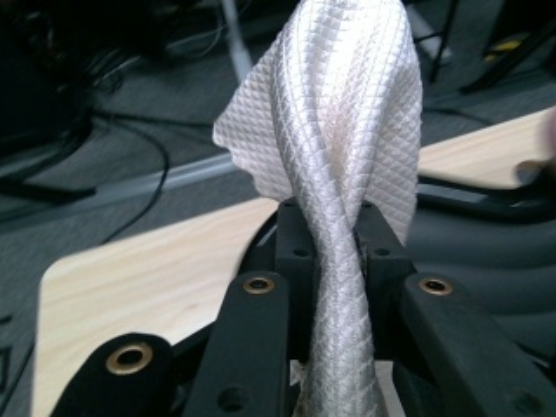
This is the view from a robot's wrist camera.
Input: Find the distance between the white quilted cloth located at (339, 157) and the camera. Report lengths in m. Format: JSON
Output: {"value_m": 0.101}
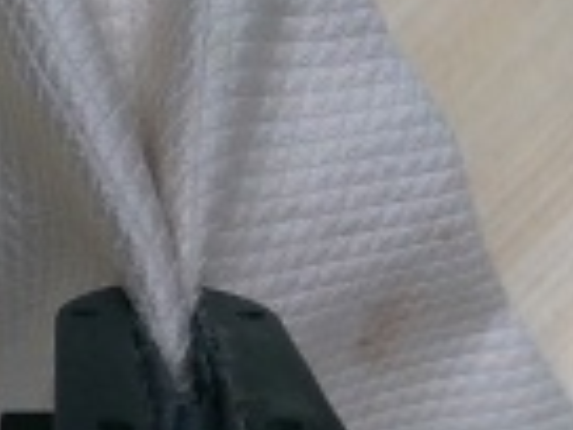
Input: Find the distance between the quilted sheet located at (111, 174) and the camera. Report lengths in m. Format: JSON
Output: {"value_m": 0.112}
